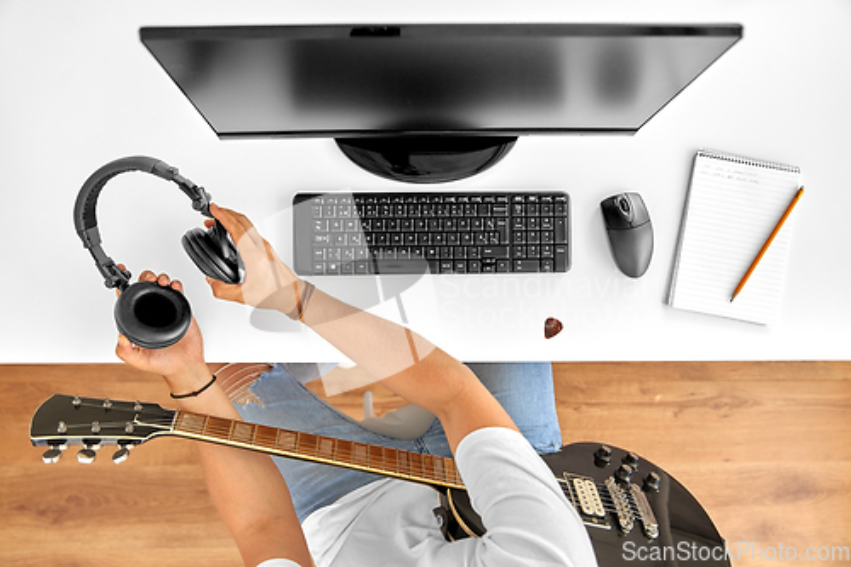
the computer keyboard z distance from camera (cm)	87.1
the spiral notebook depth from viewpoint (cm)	87.8
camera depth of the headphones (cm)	78.7
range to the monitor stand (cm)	85.3
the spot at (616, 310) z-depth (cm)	88.7
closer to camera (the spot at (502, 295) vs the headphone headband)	headphone headband
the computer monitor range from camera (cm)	66.7
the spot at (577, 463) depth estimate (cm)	97.7
